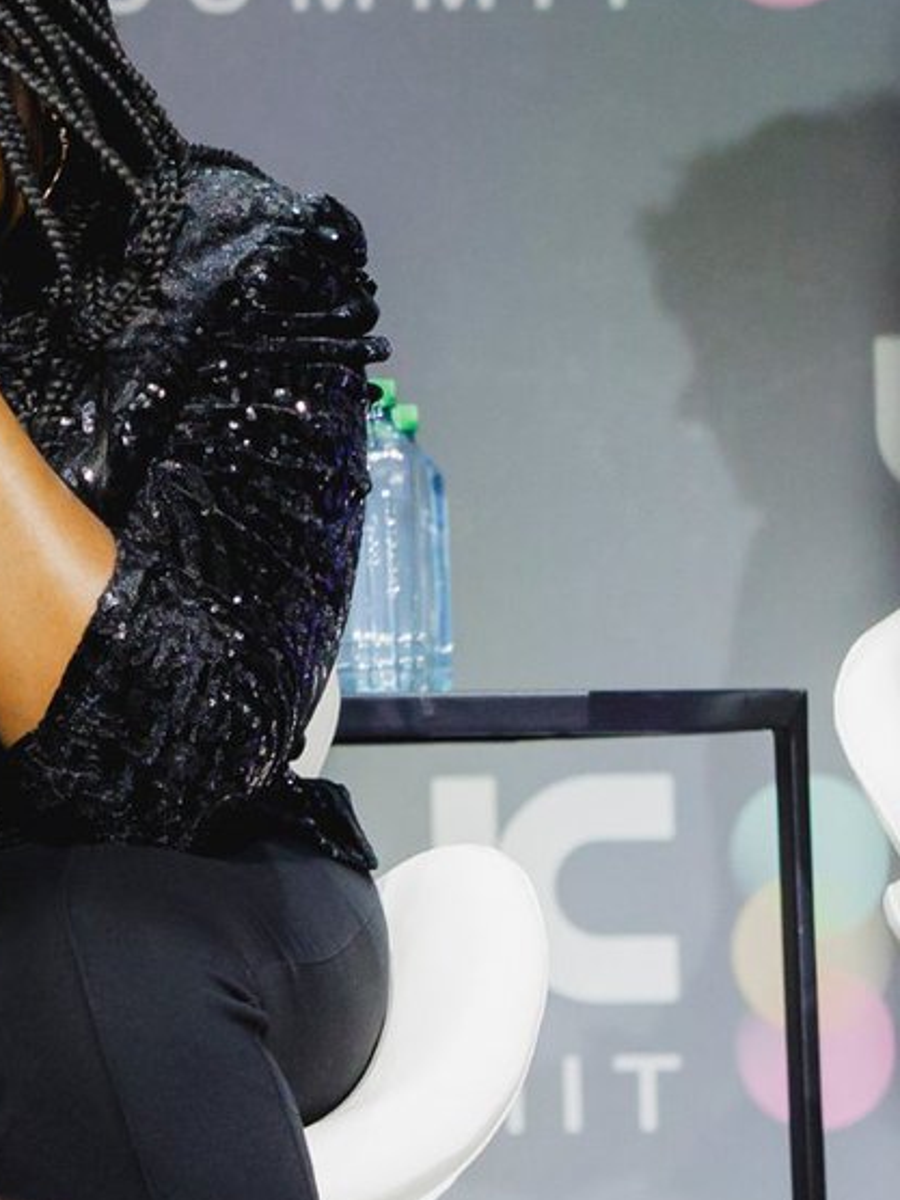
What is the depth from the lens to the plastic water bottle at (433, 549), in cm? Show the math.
Edge pixels: (417, 406), (438, 695)
Actual span parallel to the image plane ≈ 14.8 cm
Span in pixels = √((438 − 417)² + (695 − 406)²) = 290 px
Focal length ≈ 15660 px
Depth = focal length × actual span / span in pixels = 15660 × 14.8 / 290 = 799.2 cm
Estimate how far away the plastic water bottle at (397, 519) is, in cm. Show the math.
Edge pixels: (391, 381), (389, 698)
Actual span parallel to the image plane ≈ 16.1 cm
Span in pixels = √((391 − 389)² + (698 − 381)²) = 317 px
Depth = focal length × actual span / span in pixels = 15660 × 16.1 / 317 = 795.4 cm
